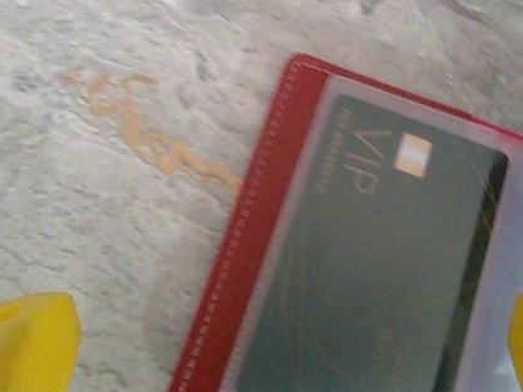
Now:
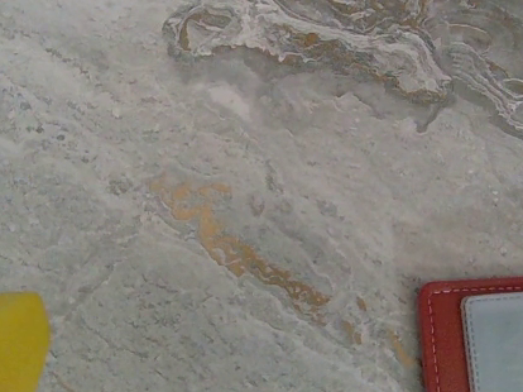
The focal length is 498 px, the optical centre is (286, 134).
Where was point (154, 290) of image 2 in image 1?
[70, 195]
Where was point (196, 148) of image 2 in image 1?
[116, 38]
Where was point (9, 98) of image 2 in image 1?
out of view
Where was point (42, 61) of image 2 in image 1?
out of view
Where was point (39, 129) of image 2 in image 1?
out of view
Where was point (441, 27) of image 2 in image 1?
out of view
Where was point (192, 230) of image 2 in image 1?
[113, 127]
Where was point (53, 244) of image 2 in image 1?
out of view
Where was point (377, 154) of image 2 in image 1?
[320, 39]
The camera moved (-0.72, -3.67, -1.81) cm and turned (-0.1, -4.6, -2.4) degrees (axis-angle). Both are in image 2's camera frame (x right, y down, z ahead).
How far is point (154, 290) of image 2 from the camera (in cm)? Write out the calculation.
In image 1: (70, 195)
Lens distortion: small
Corrected for the turn = (70, 195) rotated by (0.1, 4.6, 2.4) degrees = (114, 184)
Parallax in y = 184 - 290 = -106 px
Pixels from centre = 184 - 134 = 50 px
Depth = (focal length * move down - pixels from centre * move ahead) / parallax = (498 * (-3.67) - 50 * (-1.81)) / (-106) = (-1827.66 - (-90.5)) / (-106) = -1737.16 / (-106) = 16.4 cm
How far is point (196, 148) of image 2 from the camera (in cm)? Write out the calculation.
In image 1: (116, 38)
Lens distortion: small
Corrected for the turn = (116, 38) rotated by (0.1, 4.6, 2.4) degrees = (164, 33)
Parallax in y = 33 - 148 = -115 px
Pixels from centre = 33 - 134 = -101 px
Depth = (focal length * move down - pixels from centre * move ahead) / parallax = (498 * (-3.67) - (-101) * (-1.81)) / (-115) = (-1827.66 - 182.81) / (-115) = -2010.47 / (-115) = 17.5 cm
